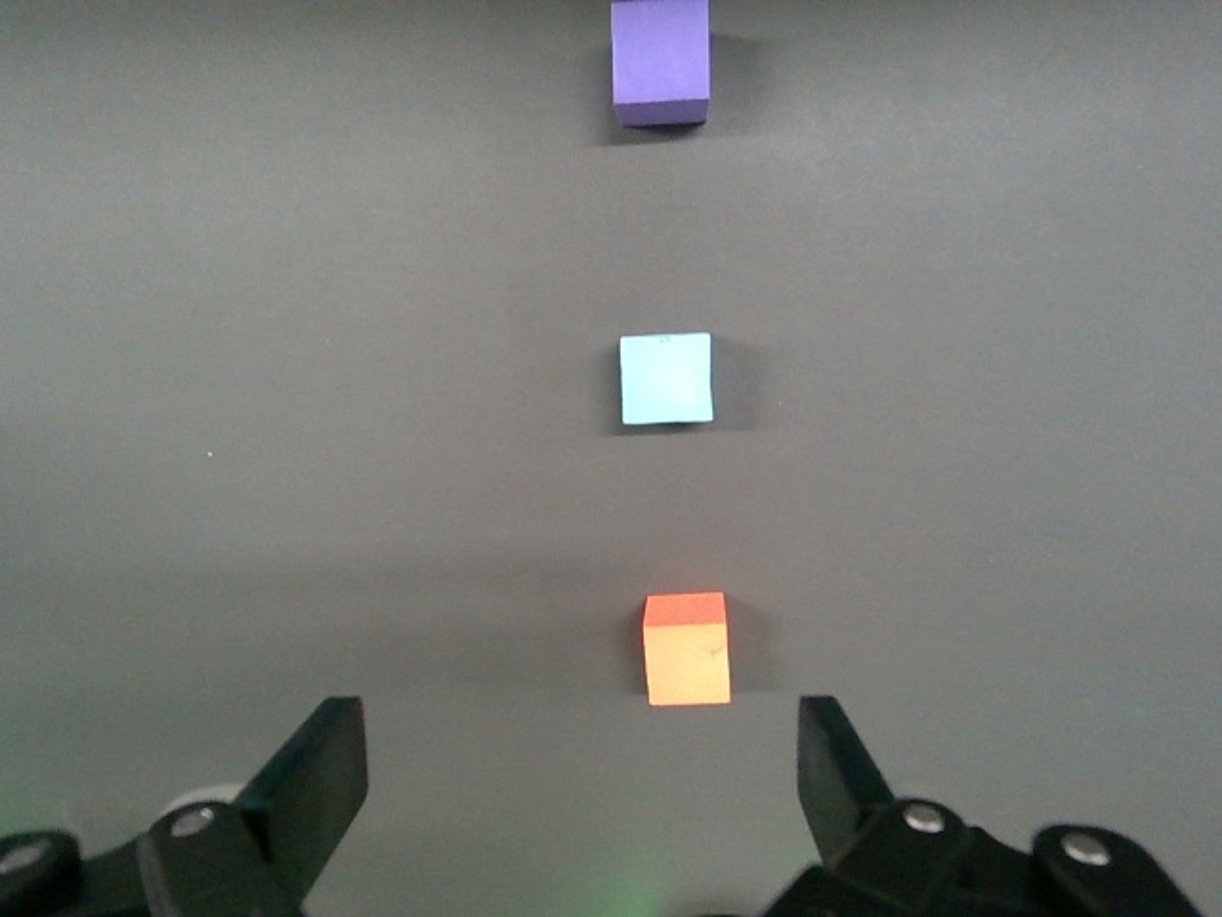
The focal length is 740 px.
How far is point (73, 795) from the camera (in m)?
0.69
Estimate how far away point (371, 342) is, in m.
0.58
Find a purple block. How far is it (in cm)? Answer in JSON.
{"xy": [659, 37], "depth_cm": 46.0}
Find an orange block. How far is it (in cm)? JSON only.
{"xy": [684, 625], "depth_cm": 54.4}
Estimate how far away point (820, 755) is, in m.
0.13
